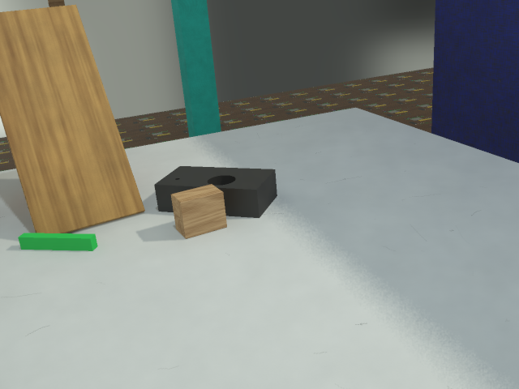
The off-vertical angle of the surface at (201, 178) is 90°.
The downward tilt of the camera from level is 21°.
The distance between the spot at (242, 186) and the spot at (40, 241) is 19.9 cm.
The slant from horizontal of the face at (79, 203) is 56°.
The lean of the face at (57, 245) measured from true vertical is 0°.
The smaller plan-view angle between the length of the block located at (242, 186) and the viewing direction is 69°.
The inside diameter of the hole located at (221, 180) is 3.0 cm.
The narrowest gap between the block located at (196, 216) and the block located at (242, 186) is 0.8 cm.
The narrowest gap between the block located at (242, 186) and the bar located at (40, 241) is 8.8 cm.
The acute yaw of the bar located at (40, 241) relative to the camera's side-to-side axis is 12°.
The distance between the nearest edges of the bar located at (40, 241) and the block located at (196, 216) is 7.6 cm.
